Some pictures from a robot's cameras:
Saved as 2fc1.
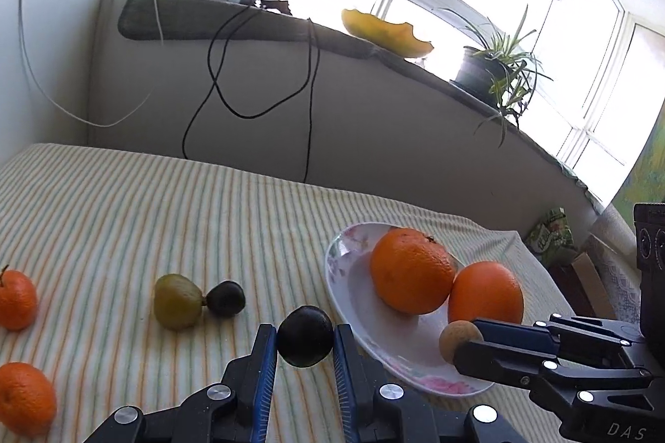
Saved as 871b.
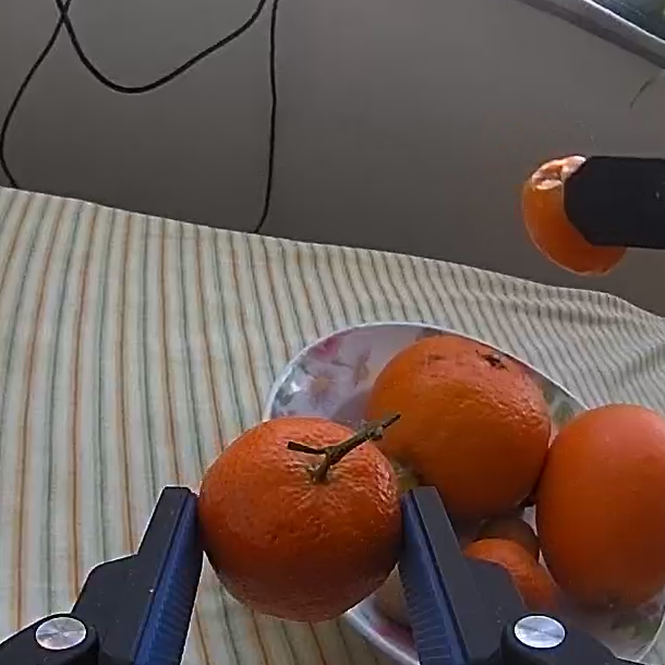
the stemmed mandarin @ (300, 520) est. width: 3.4 cm
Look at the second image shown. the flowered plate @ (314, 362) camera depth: 26.5 cm
